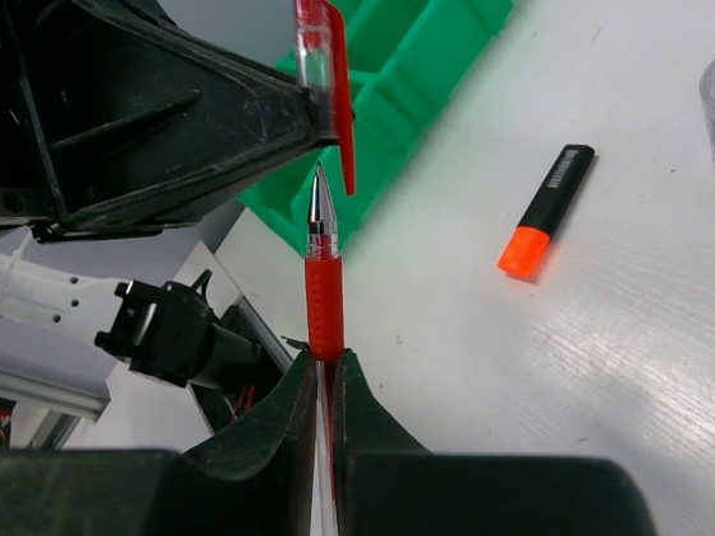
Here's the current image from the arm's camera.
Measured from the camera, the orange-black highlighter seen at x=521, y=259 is 34.5 centimetres away.
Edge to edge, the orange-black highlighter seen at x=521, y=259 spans 2.5 centimetres.
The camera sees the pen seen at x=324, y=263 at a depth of 13.2 centimetres.
